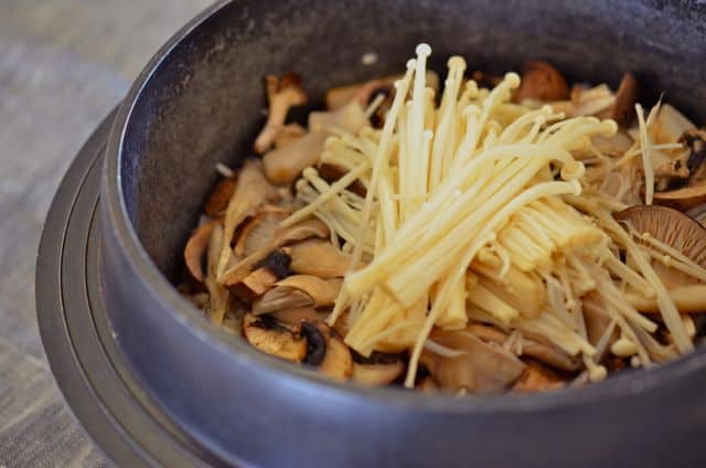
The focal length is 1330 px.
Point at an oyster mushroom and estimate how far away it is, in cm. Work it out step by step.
Pixel: (244, 206)
Endpoints: (217, 277), (260, 163)
Size in pixels = sqrt((260 - 217)^2 + (277 - 163)^2) = 122 px
Physical size: about 4.2 cm
Depth = focal length * physical size / size in pixels = 1330 * 4.2 / 122 = 45.8 cm
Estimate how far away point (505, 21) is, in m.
0.48
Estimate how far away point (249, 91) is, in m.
0.48
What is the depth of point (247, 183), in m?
0.46
